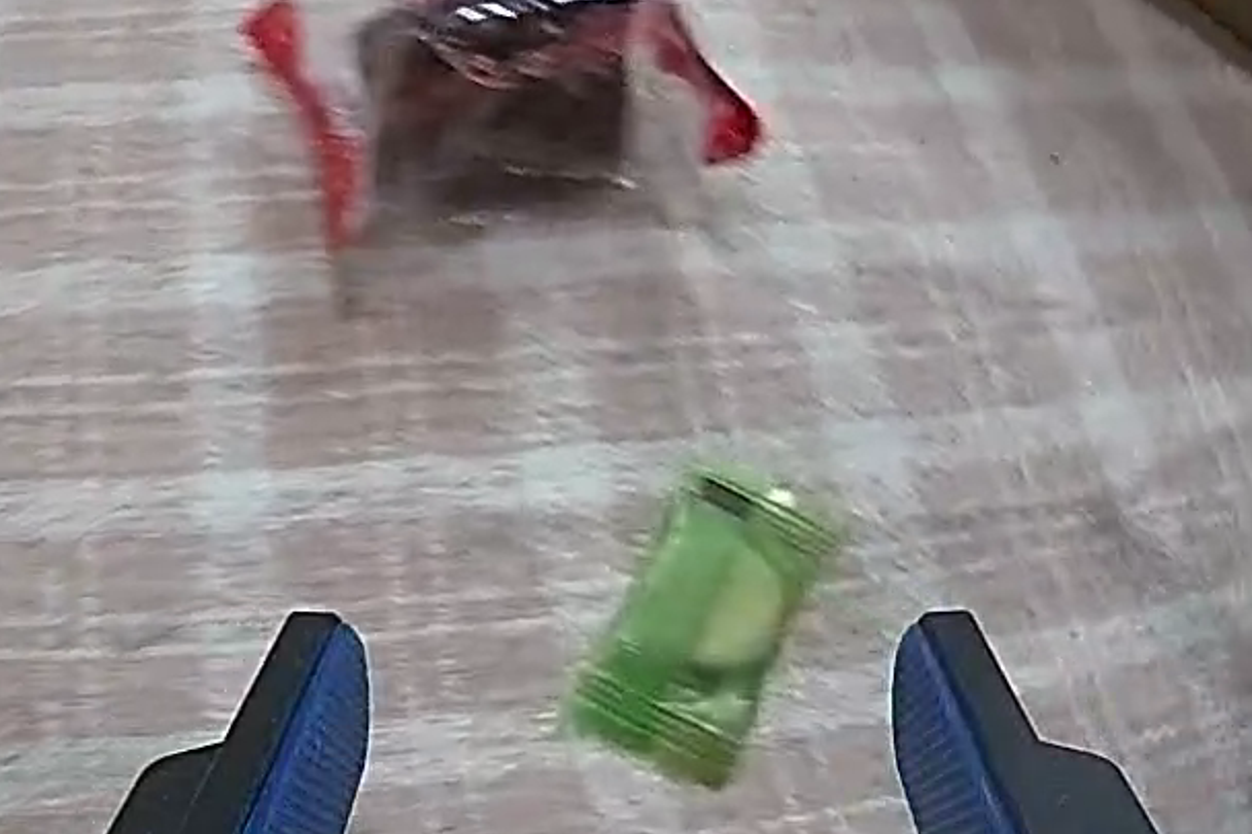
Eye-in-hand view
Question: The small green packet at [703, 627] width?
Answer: Roughly 0.9 inches.

